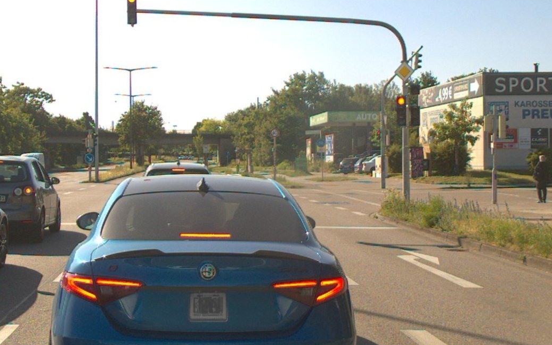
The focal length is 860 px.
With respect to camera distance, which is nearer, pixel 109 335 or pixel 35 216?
pixel 109 335

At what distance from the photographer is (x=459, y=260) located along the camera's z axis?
1440 centimetres

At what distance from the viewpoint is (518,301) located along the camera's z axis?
33.6ft

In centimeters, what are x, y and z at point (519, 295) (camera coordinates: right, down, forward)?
(293, 141, 1068)

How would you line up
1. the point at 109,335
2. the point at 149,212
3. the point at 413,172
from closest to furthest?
the point at 109,335
the point at 149,212
the point at 413,172

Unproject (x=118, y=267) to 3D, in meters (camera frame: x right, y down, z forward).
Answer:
(-0.85, 0.49, 4.57)

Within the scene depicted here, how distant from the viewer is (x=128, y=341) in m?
4.49

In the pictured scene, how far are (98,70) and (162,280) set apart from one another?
58.0 metres

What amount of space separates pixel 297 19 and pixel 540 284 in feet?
47.7

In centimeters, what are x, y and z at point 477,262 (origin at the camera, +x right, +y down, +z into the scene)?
(324, 138, 1424)

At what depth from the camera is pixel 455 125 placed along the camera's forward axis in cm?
5364

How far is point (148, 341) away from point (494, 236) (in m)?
12.9

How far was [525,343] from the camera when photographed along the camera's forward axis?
307 inches

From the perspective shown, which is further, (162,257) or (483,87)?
(483,87)

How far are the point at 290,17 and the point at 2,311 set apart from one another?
17.5m

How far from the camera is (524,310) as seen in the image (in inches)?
377

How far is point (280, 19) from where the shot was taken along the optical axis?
81.5ft

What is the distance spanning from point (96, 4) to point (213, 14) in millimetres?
37813

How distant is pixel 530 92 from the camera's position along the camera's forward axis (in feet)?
187

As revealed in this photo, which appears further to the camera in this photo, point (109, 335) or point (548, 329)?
point (548, 329)

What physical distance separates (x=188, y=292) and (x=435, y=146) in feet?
189

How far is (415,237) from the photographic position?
18830 millimetres

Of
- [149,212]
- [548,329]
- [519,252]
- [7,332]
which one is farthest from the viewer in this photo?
[519,252]
